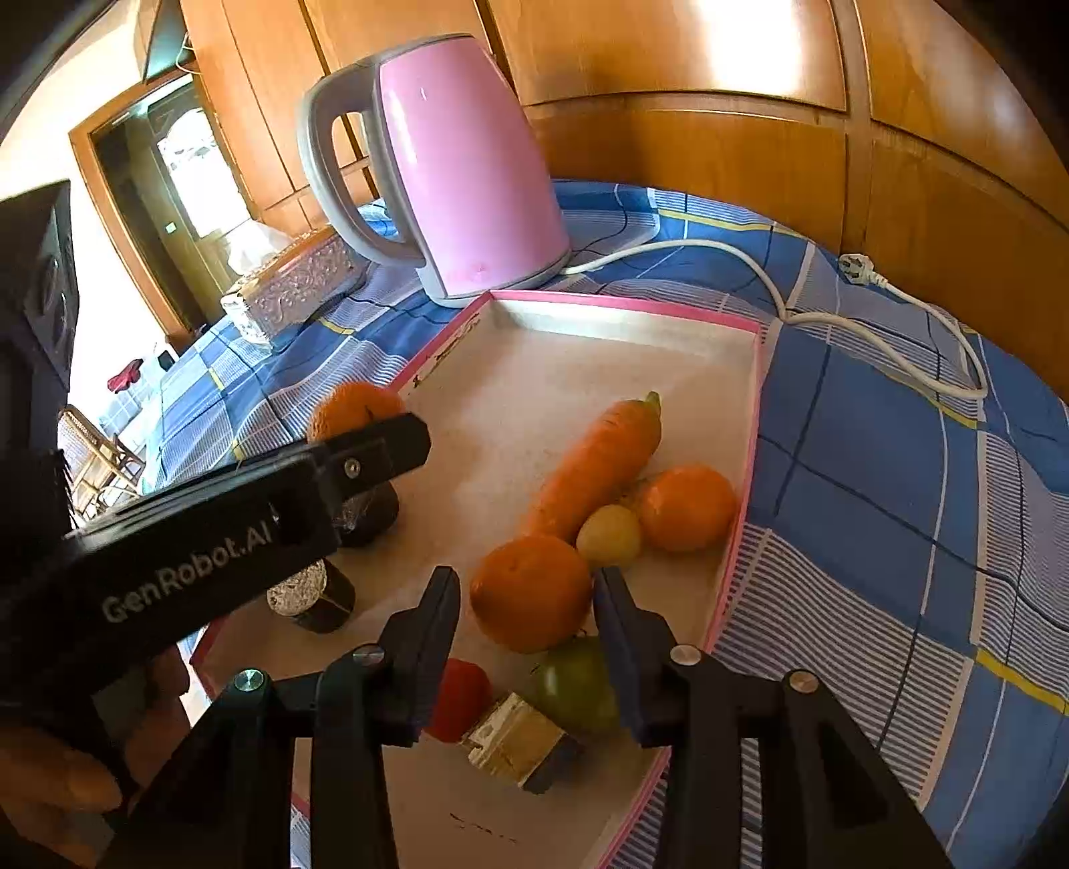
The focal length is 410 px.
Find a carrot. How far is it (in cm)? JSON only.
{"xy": [595, 462], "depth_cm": 16.3}
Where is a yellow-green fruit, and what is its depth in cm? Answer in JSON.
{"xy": [610, 535], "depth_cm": 14.7}
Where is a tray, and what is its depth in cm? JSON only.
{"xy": [622, 308], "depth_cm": 22.9}
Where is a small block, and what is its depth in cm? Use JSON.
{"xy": [518, 739], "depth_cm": 10.0}
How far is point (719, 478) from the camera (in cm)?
14.3
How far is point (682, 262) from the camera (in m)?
0.301
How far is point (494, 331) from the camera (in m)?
0.278
